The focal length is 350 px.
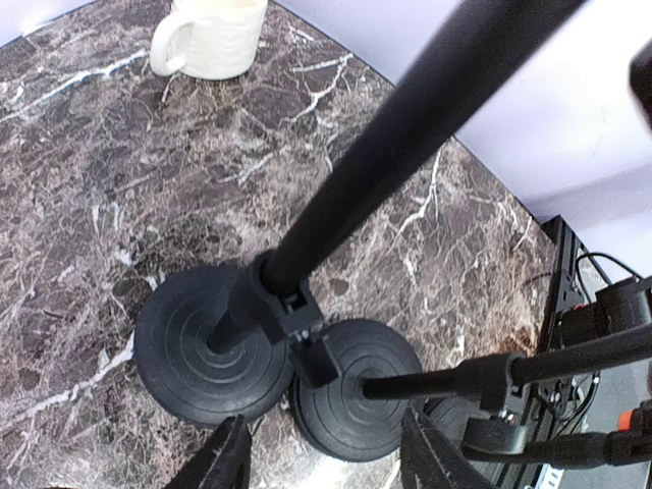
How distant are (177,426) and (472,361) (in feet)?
0.606

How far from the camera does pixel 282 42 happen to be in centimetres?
39.0

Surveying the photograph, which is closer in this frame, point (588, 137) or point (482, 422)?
point (482, 422)

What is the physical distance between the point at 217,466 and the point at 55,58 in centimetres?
41.2

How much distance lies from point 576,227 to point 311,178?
18.53 inches

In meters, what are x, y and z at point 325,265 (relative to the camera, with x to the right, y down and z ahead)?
(0.007, 0.016, 0.287)

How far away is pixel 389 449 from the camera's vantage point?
0.227 metres

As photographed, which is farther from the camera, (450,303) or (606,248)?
(606,248)

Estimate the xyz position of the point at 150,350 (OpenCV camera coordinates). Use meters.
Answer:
(-0.106, 0.066, 0.197)

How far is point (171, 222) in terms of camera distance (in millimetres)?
252

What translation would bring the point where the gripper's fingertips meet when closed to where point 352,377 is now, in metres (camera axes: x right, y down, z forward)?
(0.023, 0.039, 0.143)

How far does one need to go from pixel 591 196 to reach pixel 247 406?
1.809 feet

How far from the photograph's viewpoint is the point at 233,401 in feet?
0.668

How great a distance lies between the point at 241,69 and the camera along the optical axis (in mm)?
331

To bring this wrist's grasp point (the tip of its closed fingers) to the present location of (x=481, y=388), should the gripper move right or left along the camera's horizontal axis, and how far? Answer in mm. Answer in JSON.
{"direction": "right", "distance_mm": 69}

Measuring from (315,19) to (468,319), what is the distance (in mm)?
500

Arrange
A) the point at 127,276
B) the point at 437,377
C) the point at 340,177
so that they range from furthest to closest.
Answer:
the point at 127,276, the point at 437,377, the point at 340,177

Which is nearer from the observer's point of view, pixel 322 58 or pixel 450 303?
pixel 450 303

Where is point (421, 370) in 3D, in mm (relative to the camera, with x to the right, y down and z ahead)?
(84, 101, 263)

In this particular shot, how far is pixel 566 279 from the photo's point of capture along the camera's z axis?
0.407 meters

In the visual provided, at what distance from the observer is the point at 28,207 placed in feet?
0.685

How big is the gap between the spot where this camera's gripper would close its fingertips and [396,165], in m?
0.078

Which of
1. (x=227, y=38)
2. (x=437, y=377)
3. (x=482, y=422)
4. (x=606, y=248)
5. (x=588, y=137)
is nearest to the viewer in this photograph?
(x=482, y=422)

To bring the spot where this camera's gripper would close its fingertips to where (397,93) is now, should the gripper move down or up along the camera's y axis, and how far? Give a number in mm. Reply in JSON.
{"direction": "up", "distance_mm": 76}

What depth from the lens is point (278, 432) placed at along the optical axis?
22.0 centimetres

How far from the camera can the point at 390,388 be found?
0.676 ft

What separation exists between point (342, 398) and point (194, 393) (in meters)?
0.101
